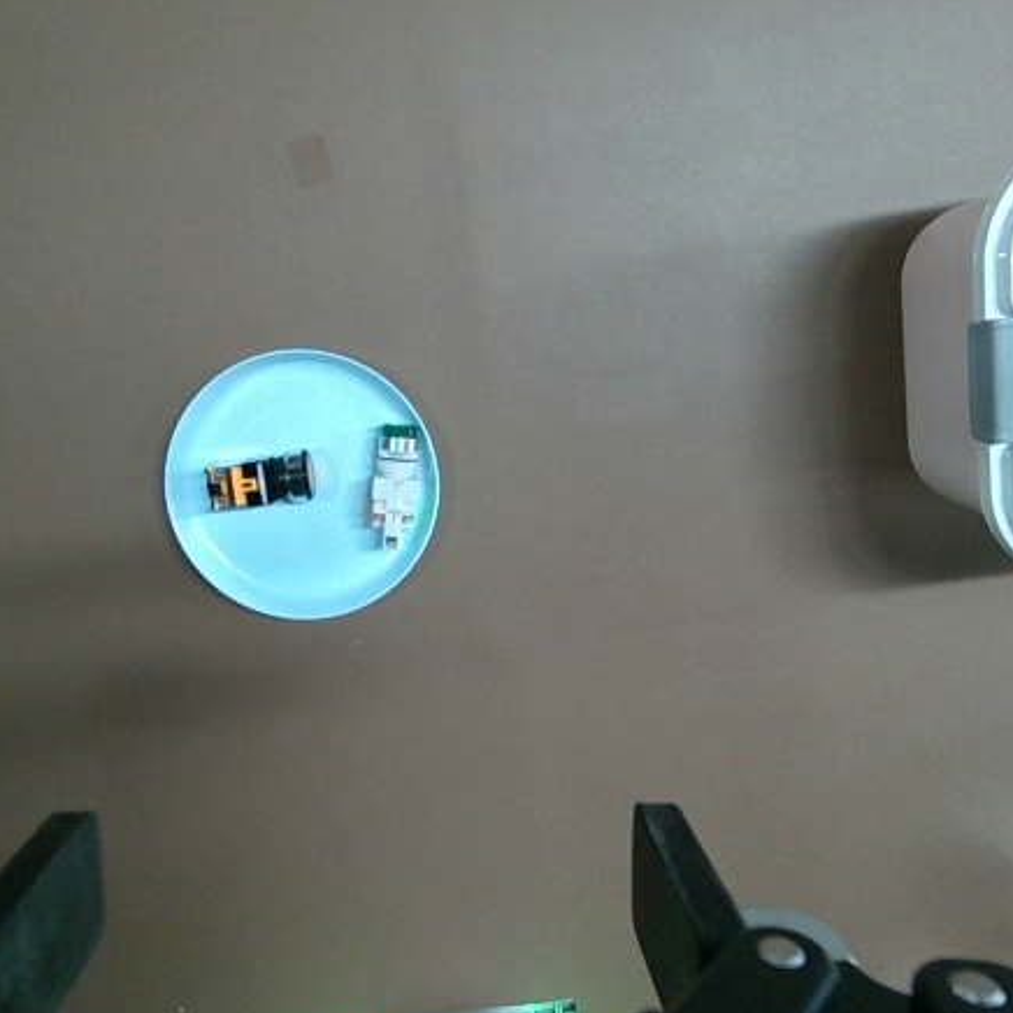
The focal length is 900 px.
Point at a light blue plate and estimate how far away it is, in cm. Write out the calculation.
Location: (312, 558)
Edge pixels: (205, 387), (398, 581)
Size in the image = √((398 − 205)² + (581 − 387)²) = 274 px
Physical size ≈ 18.6 cm
Distance = focal length × physical size / size in the image = 900 × 18.6 / 274 = 61.1 cm
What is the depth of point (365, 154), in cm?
58.7
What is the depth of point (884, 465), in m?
0.625
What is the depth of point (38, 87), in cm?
57.9
